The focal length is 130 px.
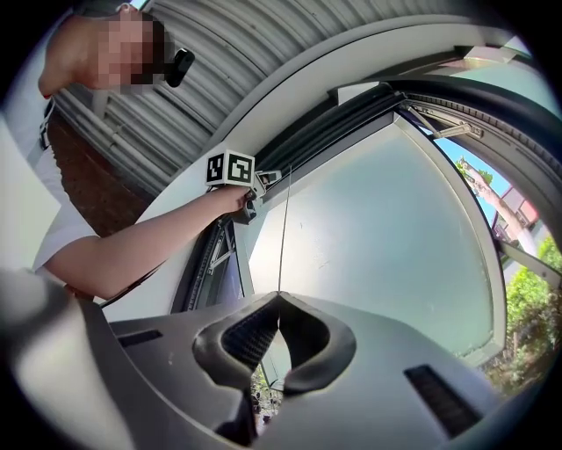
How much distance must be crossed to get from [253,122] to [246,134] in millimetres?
117

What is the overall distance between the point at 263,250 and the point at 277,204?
200mm

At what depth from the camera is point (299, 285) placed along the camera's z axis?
1.355ft

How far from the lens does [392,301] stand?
0.812ft

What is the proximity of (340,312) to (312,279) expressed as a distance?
127 mm

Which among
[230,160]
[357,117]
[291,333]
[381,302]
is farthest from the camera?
[357,117]

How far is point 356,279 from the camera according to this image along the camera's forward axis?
31.8 centimetres

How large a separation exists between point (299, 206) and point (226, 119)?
45.74 inches

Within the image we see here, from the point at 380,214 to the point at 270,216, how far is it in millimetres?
400

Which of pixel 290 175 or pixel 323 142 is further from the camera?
pixel 290 175

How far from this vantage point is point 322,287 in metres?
0.37

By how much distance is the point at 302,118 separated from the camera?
2.969ft

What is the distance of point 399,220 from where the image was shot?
281 mm

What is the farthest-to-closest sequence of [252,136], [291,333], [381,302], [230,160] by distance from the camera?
1. [252,136]
2. [381,302]
3. [230,160]
4. [291,333]

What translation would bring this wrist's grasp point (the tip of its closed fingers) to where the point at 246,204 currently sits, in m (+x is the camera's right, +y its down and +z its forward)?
(-0.072, -0.103, 0.197)

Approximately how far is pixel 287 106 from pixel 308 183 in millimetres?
860

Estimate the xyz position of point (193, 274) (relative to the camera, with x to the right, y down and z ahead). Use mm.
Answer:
(-300, 169, 399)

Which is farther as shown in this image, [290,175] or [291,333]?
[290,175]

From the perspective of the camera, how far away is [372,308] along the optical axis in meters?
0.27

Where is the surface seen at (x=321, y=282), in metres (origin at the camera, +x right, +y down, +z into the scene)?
(0.125, 0.171, 0.372)

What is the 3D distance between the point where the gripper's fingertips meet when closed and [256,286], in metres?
0.46

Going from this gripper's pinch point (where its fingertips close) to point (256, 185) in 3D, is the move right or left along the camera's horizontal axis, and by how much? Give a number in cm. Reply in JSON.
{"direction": "left", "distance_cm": 4.4}

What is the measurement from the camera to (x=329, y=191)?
0.42m

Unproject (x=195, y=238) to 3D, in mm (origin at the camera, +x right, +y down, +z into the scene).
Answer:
(-366, 55, 517)

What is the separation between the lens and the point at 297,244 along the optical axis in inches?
17.78

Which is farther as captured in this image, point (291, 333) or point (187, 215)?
point (187, 215)

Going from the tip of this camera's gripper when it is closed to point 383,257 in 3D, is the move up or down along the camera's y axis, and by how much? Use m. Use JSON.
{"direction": "down", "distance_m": 0.030}
